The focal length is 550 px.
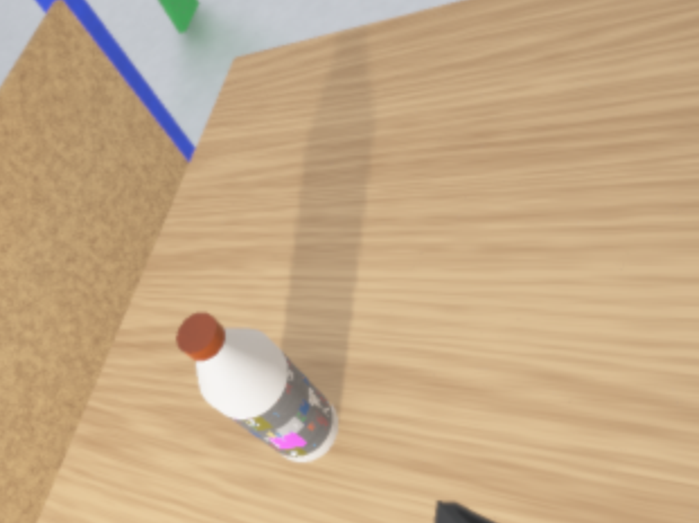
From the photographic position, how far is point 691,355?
44.1 cm

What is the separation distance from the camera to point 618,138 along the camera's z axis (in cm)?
56.1

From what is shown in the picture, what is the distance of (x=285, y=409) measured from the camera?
39.2cm

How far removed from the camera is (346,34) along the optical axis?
78.9 centimetres

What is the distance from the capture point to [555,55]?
64.2 centimetres

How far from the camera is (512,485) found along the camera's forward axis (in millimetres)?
418

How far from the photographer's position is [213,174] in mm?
722

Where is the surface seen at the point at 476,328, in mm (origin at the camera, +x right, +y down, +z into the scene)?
(96, 59, 495)

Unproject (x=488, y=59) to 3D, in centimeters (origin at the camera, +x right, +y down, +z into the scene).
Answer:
(13.4, -21.3, 67.1)

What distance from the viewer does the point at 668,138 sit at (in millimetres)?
546
